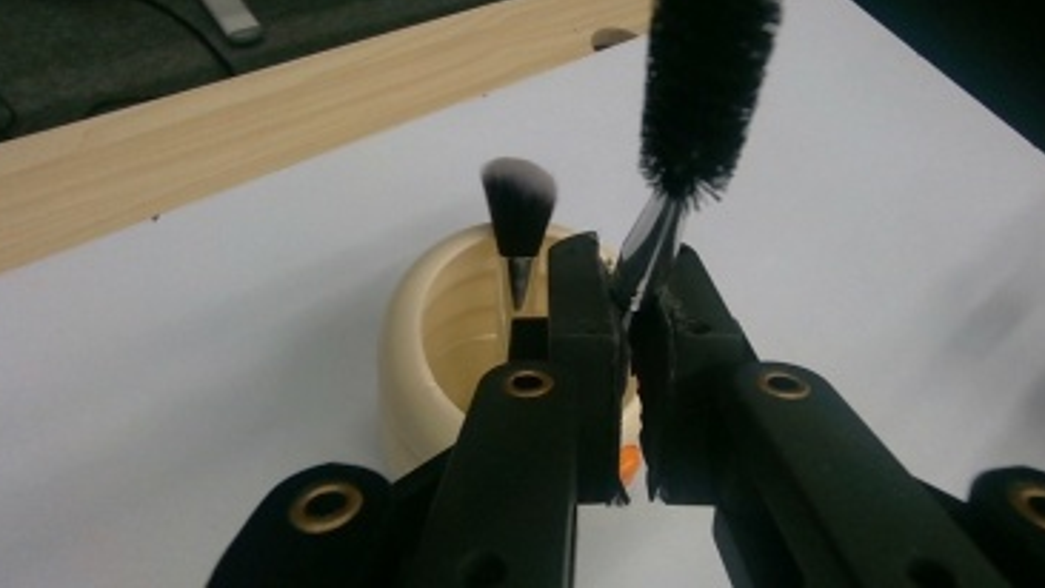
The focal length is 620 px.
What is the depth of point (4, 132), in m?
1.028
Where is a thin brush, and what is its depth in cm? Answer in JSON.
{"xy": [518, 184], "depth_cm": 20.7}
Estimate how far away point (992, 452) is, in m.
0.344
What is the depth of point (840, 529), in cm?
5.2
